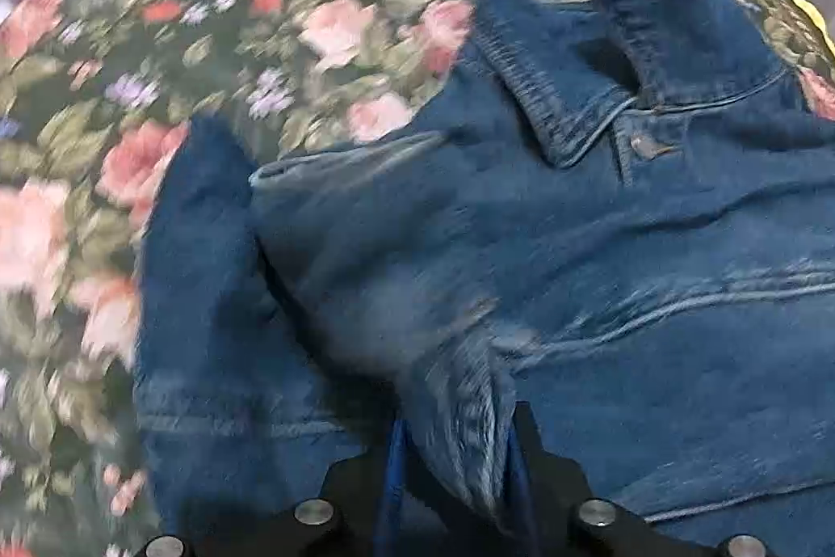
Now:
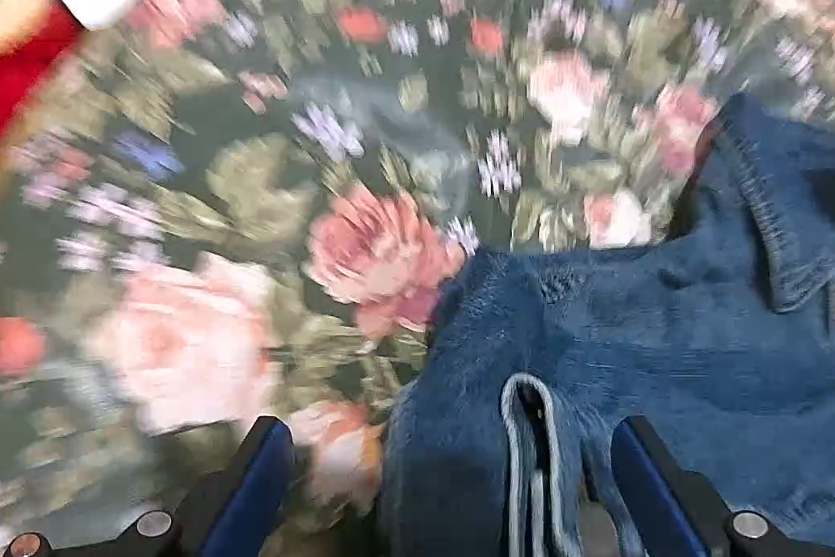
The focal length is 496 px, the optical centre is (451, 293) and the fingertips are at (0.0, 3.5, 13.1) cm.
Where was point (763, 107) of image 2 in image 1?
out of view
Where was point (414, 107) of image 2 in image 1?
[195, 62]
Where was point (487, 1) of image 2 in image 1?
out of view
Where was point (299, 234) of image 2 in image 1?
[96, 161]
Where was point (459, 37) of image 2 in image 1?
[244, 4]
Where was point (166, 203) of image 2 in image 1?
[4, 153]
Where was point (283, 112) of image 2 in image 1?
[95, 84]
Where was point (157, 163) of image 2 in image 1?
[0, 131]
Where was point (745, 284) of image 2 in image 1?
[513, 146]
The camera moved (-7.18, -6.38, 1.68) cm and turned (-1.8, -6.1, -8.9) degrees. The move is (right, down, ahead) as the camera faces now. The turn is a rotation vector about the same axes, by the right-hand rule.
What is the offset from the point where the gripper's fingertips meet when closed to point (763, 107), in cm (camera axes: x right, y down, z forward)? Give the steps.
In image 1: out of view, so can't triangulate
Depth ≈ 19.7 cm
Right of the camera ≈ 15.4 cm
Down from the camera ≈ -9.2 cm
From the fingertips = (right, down, depth) − fingertips = (15.4, -9.2, 19.7) − (0.0, 3.5, 13.1) = (15.4, -12.7, 6.6) cm
Is that point where the fingertips would close? no
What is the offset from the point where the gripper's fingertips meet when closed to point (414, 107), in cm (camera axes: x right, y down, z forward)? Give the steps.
In image 1: (195, 62)
Lens distortion: too large to triangulate
Depth ≈ 20.4 cm
Right of the camera ≈ -1.6 cm
Down from the camera ≈ -8.1 cm
From the fingertips = (right, down, depth) − fingertips = (-1.6, -8.1, 20.4) − (0.0, 3.5, 13.1) = (-1.6, -11.6, 7.3) cm
Is that point where the fingertips would close? no
